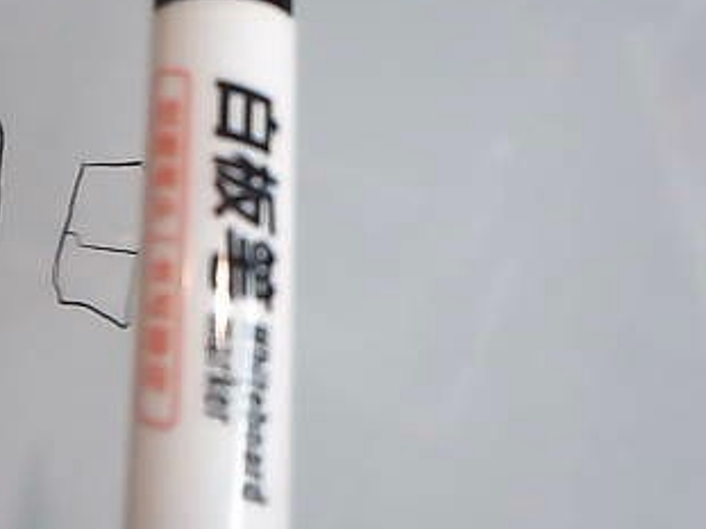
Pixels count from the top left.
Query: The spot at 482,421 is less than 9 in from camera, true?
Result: No
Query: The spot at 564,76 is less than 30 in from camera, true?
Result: Yes
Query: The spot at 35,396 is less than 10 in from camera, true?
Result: No
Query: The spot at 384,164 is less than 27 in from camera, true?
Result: Yes
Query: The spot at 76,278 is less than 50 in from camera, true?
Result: Yes
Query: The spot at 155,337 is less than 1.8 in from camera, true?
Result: No
